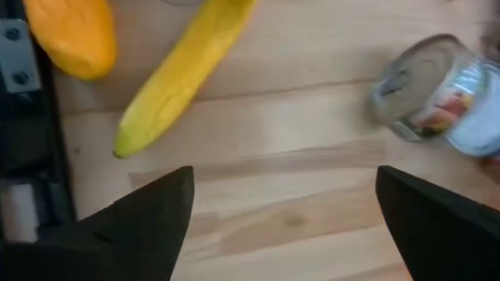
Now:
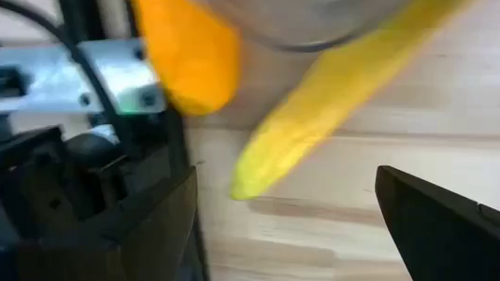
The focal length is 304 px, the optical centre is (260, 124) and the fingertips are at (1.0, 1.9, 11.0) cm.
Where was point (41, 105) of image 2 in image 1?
out of view
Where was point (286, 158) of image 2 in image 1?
[166, 109]
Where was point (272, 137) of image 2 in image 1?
[151, 94]
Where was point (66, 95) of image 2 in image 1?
out of view
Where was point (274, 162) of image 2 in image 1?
[156, 114]
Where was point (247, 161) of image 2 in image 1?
[130, 117]
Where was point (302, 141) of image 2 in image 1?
[176, 95]
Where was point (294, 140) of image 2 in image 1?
[170, 94]
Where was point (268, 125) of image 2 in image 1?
[146, 87]
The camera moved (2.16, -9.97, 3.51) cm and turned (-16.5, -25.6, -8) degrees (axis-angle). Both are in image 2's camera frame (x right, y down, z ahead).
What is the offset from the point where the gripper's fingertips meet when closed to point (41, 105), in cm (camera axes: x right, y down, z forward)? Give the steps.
In image 1: out of view, so can't triangulate
Depth by eye ≈ 24.0 cm
Right of the camera ≈ -17.5 cm
Down from the camera ≈ -1.5 cm
From the fingertips = (right, down, depth) - fingertips = (-17.5, -1.5, 24.0) - (1.0, 1.9, 11.0) = (-18.5, -3.4, 13.0) cm
Between the fingers? no
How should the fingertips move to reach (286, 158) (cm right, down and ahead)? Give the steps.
In image 1: (166, 109)
Lens distortion: small
With the camera's turn undone = (166, 109) rotated by (16.5, 25.6, 8) degrees = (314, 14)
Shift in y = 14 - 158 = -144 px
Pixels from centre = 14 - 124 = -110 px
Depth = (focal length × move down - pixels from centre × move ahead) / shift = (304 × (-9.97) - (-110) × 3.51) / (-144) = (-3030.88 - (-386.1)) / (-144) = -2644.78 / (-144) = 18.4 cm
Right of the camera = (x - centre x) × depth / focal length = (286 - 260) × 18.4 / 304 = 1.6 cm
Down from the camera = (y - centre y) × depth / focal length = (158 - 124) × 18.4 / 304 = 2.1 cm
From the fingertips = (right, down, depth) - fingertips = (1.6, 2.1, 18.4) - (1.0, 1.9, 11.0) = (0.6, 0.2, 7.4) cm
Between the fingers? no
